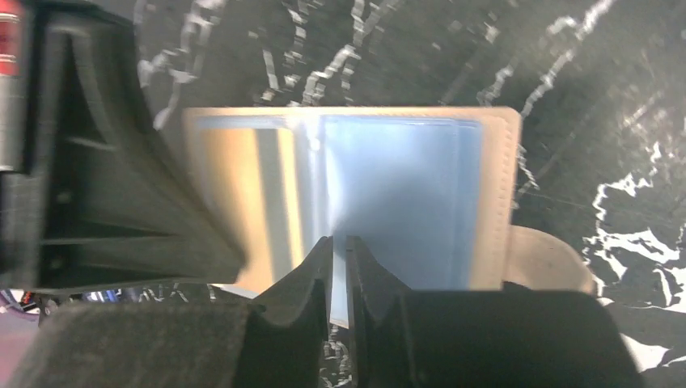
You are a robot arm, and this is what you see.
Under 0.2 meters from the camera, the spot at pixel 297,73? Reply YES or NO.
YES
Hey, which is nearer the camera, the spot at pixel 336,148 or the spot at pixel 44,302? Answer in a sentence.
Looking at the spot at pixel 336,148 and the spot at pixel 44,302, what sits nearer the lens is the spot at pixel 336,148.
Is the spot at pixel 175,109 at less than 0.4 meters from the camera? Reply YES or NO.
YES
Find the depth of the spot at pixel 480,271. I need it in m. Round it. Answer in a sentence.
From the lens, the spot at pixel 480,271 is about 0.13 meters away.
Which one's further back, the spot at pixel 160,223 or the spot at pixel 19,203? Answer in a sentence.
Of the spot at pixel 160,223 and the spot at pixel 19,203, the more distant from the viewpoint is the spot at pixel 160,223.
